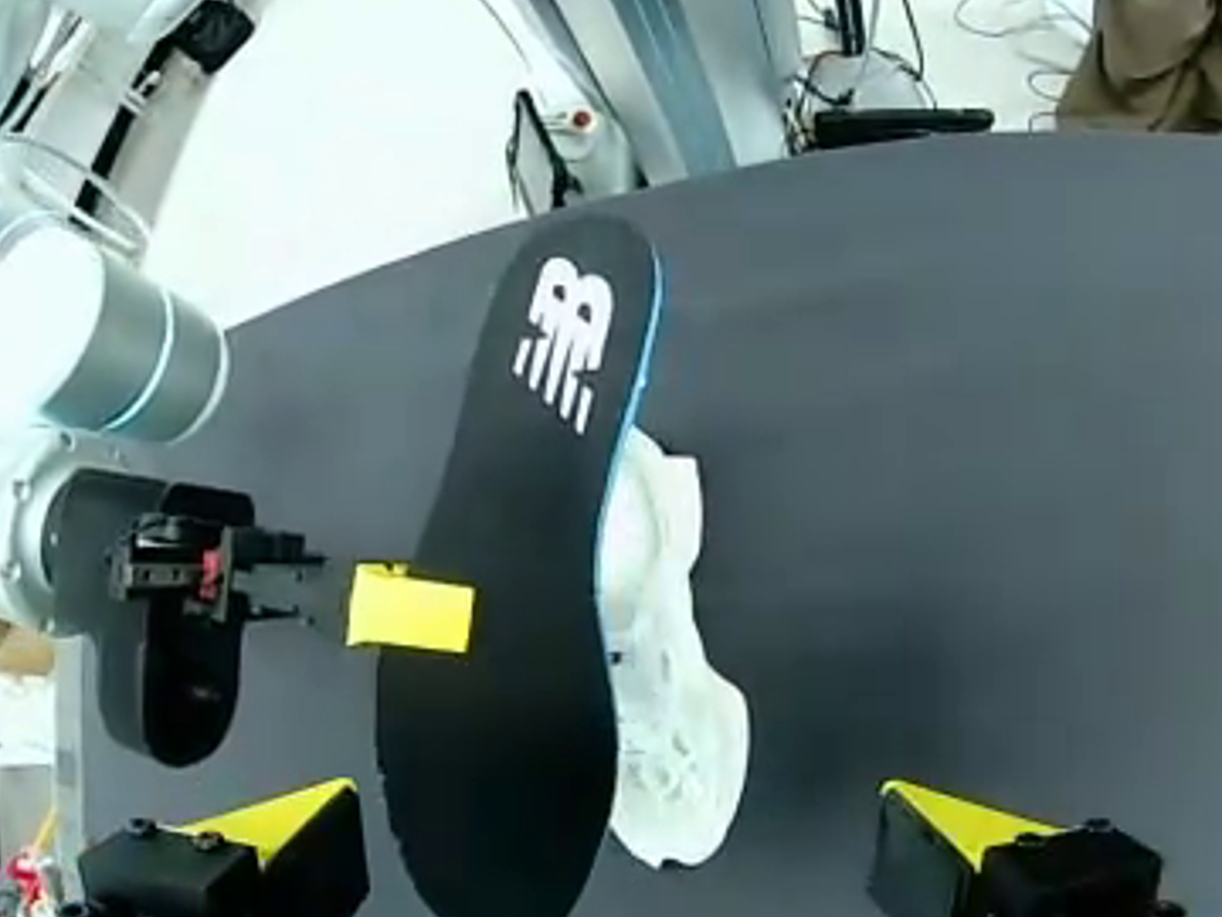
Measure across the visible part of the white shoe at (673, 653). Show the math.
True size ≈ 26.3 cm
Edges: (664, 451), (683, 865)
Size in the image = √((683 − 664)² + (865 − 451)²) = 414 px
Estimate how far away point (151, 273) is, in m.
2.228
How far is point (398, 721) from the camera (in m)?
0.241
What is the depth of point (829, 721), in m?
0.447
